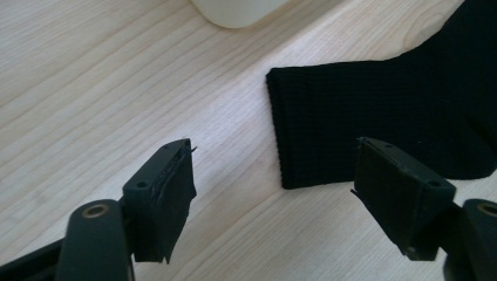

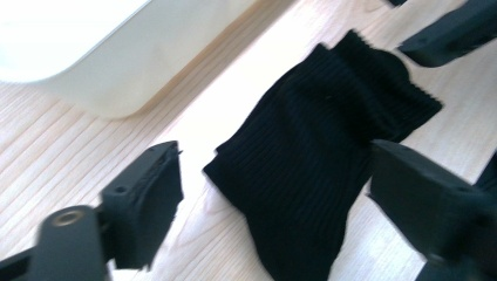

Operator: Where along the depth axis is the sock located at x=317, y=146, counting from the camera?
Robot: 158 millimetres
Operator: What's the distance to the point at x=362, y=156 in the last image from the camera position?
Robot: 163 millimetres
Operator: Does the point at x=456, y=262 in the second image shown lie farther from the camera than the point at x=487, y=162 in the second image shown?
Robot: No
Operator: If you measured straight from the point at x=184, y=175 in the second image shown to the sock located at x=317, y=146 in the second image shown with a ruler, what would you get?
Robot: 88 millimetres
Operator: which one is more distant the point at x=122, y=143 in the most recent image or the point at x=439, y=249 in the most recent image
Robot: The point at x=122, y=143 in the most recent image
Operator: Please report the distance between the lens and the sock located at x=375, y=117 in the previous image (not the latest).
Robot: 165 millimetres
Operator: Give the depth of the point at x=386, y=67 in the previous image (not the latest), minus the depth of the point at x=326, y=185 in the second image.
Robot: 26 millimetres
